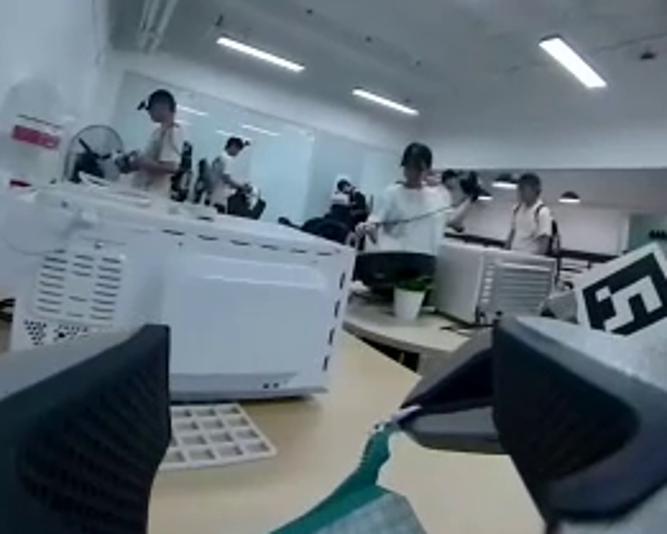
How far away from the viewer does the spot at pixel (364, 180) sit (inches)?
I'd estimate 247.4in.

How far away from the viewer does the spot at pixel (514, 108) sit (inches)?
I'd estimate 208.6in.

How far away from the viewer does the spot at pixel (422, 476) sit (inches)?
I'd estimate 19.8in.

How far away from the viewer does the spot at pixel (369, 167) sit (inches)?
I'd estimate 245.7in.

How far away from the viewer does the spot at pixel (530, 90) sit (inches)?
I'd estimate 200.3in.

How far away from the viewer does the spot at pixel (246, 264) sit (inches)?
I'd estimate 20.7in.

